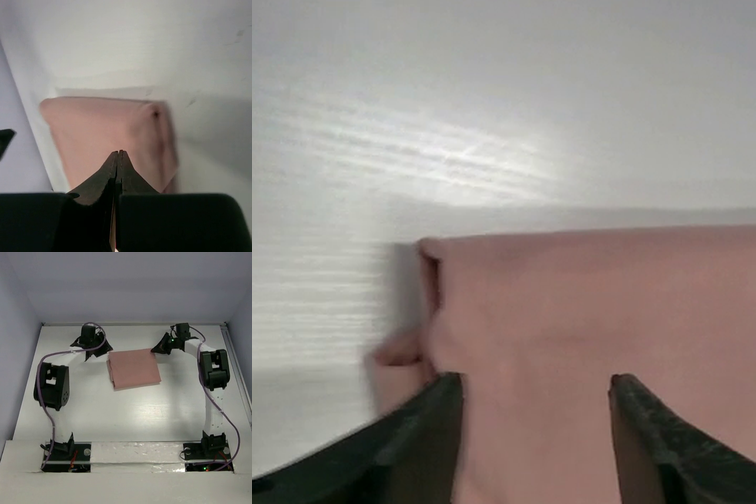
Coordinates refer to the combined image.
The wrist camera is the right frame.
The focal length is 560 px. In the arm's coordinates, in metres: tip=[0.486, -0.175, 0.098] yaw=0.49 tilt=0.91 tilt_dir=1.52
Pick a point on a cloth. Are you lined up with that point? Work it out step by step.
Cloth: at (625, 315)
Where the gripper would land if lowered straight down: (432, 341)
Offset right in the image ≈ 0.097 m
Offset up in the image ≈ 0.003 m
Image right, in the arm's axes = (cos(yaw), sin(yaw)) = (cos(0.49), sin(0.49)) = (0.882, 0.471)
Image up, in the arm's axes = (-sin(yaw), cos(yaw)) = (-0.471, 0.882)
Move = offset right × image right + offset up × image up = 0.097 × (0.882, 0.471) + 0.003 × (-0.471, 0.882) = (0.084, 0.048) m
New position = tip + move = (0.486, -0.175) + (0.084, 0.048) = (0.570, -0.127) m
Length of the move = √(0.084² + 0.048²) = 0.097 m
Lined up (within 0.02 m)? 0.097 ≥ 0.02, so no
